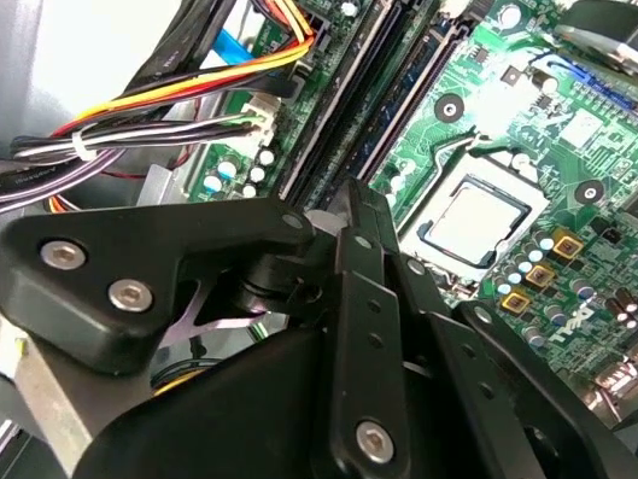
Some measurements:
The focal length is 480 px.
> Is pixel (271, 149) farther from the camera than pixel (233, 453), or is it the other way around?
pixel (271, 149)
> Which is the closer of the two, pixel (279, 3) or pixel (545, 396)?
pixel (545, 396)
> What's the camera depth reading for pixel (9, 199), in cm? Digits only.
15.3
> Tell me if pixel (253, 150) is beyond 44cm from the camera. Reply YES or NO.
NO
